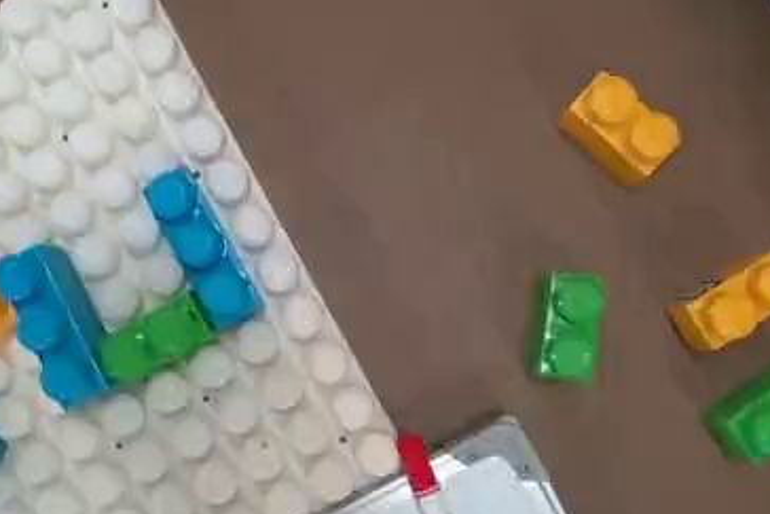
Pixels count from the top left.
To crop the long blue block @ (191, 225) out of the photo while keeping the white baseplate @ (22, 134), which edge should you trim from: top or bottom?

Bottom.

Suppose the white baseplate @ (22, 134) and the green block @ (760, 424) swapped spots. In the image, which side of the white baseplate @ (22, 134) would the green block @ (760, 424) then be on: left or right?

Left.

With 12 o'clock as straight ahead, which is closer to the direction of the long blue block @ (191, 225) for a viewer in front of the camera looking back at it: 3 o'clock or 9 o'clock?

3 o'clock.

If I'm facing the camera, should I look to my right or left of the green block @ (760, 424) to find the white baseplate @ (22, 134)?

Right.

